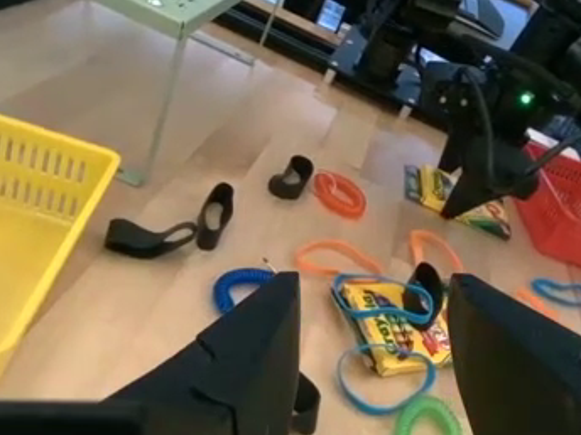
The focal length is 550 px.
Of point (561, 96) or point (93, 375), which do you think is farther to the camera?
point (561, 96)

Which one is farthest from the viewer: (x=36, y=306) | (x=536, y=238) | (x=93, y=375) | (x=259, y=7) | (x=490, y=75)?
(x=259, y=7)

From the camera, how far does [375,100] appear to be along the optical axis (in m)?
0.773

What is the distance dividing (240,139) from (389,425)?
32.7cm

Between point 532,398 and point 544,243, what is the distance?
1.895 ft

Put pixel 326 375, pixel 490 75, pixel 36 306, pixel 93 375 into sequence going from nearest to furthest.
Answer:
pixel 36 306
pixel 93 375
pixel 326 375
pixel 490 75

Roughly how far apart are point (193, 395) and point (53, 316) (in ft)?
1.009

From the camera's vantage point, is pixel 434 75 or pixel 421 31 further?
pixel 421 31

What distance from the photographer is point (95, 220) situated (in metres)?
0.409

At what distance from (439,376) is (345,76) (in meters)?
0.480

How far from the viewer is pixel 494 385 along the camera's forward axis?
0.082 metres

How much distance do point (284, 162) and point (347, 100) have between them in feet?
0.709

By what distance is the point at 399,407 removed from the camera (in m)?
0.371

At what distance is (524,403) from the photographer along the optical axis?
0.072m

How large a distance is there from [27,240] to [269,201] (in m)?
0.212

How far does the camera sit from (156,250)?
0.396 meters

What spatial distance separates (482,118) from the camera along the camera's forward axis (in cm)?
44.8

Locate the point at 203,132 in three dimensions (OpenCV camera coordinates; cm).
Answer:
(-8.7, -8.7, 55.9)

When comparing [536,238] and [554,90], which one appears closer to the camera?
[554,90]

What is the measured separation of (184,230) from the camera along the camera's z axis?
0.422 meters

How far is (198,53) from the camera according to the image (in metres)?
0.685

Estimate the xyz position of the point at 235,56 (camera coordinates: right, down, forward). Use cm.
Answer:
(-7.1, -21.3, 72.1)

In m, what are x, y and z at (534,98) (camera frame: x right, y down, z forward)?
(0.201, -0.098, 0.436)
